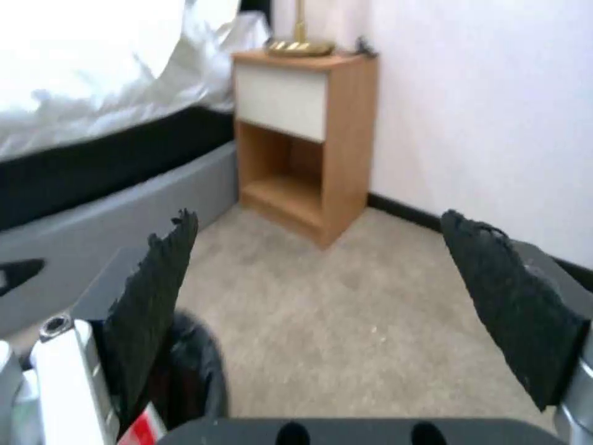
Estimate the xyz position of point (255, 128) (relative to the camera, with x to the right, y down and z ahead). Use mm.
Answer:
(-154, -262, 1121)

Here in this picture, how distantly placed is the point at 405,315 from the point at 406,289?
8.4cm

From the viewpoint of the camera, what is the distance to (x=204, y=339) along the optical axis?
38.0 cm

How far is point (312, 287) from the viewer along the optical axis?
0.846 meters

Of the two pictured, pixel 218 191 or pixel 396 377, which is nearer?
pixel 396 377

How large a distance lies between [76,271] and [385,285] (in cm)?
82.1

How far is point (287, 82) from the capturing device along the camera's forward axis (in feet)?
2.911

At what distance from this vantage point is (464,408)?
591 millimetres

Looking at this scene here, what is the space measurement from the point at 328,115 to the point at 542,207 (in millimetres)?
636

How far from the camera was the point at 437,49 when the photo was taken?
920 millimetres

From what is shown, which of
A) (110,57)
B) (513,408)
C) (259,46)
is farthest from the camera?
(259,46)

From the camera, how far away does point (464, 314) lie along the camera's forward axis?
77.5 cm

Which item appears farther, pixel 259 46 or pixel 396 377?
pixel 259 46

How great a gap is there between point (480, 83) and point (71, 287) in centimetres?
120.0

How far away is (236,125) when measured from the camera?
1062mm

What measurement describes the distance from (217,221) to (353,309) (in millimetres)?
559

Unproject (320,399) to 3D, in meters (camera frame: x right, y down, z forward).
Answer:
(0.047, 0.267, 0.606)

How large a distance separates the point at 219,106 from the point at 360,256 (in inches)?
24.14

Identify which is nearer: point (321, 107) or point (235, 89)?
point (321, 107)

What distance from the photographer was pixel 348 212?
105.7cm

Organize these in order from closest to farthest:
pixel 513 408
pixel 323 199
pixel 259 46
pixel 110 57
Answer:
pixel 513 408 < pixel 110 57 < pixel 323 199 < pixel 259 46

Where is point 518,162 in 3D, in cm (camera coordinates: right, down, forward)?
(63.5, -13.0, 85.9)

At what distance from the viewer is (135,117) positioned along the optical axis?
32.30 inches
